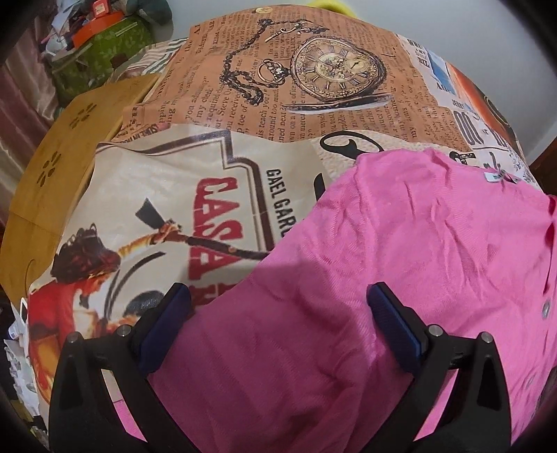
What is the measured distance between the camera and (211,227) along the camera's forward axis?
15.5 centimetres

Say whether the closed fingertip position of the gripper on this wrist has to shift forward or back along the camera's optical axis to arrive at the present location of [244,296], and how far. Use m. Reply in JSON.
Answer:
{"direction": "back", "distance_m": 0.022}

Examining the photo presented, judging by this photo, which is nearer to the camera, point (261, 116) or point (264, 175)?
point (264, 175)

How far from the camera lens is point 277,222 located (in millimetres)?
154

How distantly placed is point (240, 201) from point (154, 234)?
74 mm

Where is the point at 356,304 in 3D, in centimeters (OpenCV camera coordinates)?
(3.8, 3.9, 9.6)

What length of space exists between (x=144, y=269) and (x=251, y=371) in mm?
92

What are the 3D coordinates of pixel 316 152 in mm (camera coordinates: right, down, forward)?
(34, -65, 183)

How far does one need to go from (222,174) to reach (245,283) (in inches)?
4.33

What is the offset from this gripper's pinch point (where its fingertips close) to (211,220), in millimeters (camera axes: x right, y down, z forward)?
(-51, -39, 28)

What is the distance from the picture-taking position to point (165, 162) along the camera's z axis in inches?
6.83

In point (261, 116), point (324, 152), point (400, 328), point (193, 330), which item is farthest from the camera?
point (261, 116)

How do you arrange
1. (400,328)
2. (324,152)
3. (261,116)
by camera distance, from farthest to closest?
(261,116) → (324,152) → (400,328)

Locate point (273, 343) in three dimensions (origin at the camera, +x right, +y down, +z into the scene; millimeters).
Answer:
(-3, 57, 94)

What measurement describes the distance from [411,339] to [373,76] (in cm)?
28.5

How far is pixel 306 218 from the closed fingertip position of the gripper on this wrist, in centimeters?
4.2

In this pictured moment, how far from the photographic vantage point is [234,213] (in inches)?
6.42

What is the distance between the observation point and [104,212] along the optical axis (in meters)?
0.14

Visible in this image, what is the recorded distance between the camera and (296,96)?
0.23 m

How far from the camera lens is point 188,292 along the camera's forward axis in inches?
4.14

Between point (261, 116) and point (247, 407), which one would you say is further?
point (261, 116)

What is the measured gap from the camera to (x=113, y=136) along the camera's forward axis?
237 mm

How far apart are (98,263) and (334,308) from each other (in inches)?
6.55

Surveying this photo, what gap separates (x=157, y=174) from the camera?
16.7 cm

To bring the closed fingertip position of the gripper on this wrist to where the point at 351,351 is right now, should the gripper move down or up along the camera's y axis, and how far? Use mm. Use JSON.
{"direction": "down", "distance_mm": 23}

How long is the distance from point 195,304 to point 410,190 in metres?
0.15

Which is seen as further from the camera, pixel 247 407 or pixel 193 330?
pixel 193 330
